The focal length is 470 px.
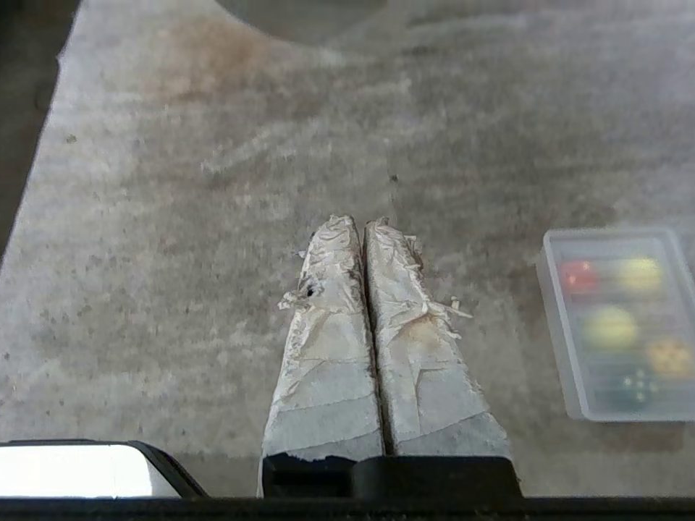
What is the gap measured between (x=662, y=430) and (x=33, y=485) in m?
0.76

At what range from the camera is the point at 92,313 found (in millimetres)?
767

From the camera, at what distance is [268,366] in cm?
71.6

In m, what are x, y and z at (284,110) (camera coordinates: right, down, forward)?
(-0.130, -0.306, 0.946)

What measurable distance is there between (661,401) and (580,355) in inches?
4.30

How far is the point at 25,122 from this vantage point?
97.1 centimetres

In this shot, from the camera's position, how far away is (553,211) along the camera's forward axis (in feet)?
2.66

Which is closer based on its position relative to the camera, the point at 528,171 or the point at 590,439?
the point at 590,439

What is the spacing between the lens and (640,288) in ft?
2.25

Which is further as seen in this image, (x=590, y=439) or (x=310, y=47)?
(x=310, y=47)

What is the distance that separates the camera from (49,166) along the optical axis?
91.4cm

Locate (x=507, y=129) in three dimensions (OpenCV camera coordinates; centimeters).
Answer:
(29.9, -24.7, 89.5)

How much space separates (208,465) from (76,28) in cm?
107.9

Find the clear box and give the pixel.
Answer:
[554,310]

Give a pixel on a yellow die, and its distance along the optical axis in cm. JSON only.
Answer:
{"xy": [671, 358], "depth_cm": 64.6}

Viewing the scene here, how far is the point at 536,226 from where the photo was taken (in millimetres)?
800

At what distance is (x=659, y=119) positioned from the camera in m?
0.89

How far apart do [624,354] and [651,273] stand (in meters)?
0.13

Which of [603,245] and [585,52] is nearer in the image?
[603,245]
